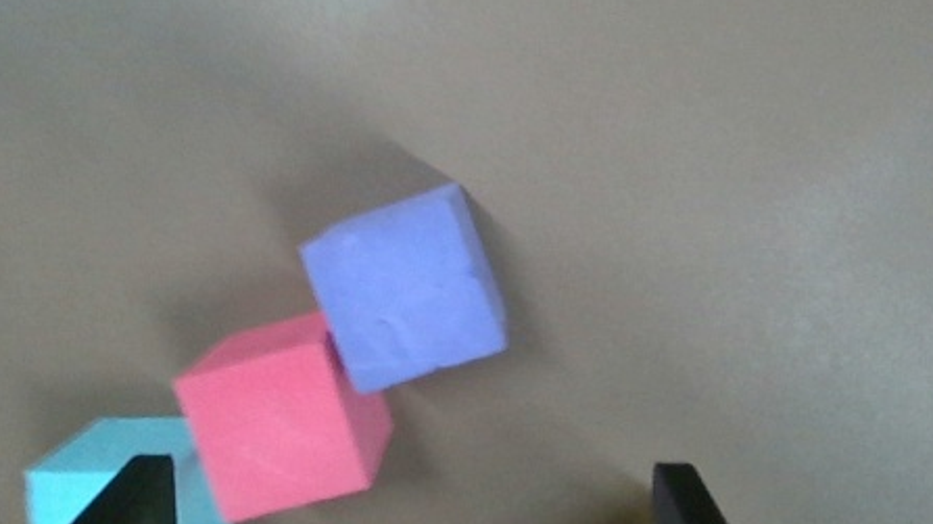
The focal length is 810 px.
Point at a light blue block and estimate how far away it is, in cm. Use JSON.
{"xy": [80, 466], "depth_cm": 31.4}
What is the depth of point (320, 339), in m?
0.301
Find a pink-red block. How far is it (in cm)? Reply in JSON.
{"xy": [289, 439], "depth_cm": 30.3}
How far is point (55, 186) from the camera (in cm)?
36.0
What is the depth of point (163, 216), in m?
0.359
